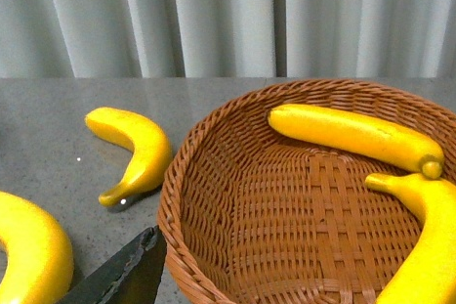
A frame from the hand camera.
Does aligning the hand with the banana near <386, 141> involve moving right?
=> yes
Along the approach axis only, how far from the fingertips to the brown woven wicker basket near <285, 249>? Report lengths in centimeters. Just the number.
=> 14.1
How far left or right of the fingertips is the brown woven wicker basket? Report lengths in centimeters.
=> left 0.3
What's the forward offset of the banana near <386, 141> from the fingertips along the tool axis? Report lengths in centimeters. Just the number.
=> 24.3
